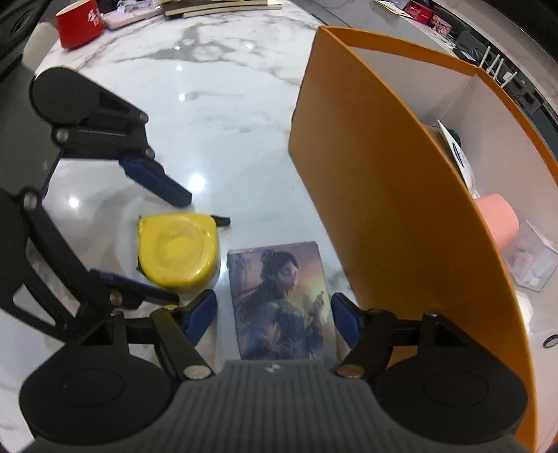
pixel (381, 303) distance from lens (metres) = 0.140
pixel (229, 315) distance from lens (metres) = 0.154
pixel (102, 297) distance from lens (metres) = 0.098
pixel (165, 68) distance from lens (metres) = 0.252
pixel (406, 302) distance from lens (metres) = 0.117
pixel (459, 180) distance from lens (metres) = 0.074
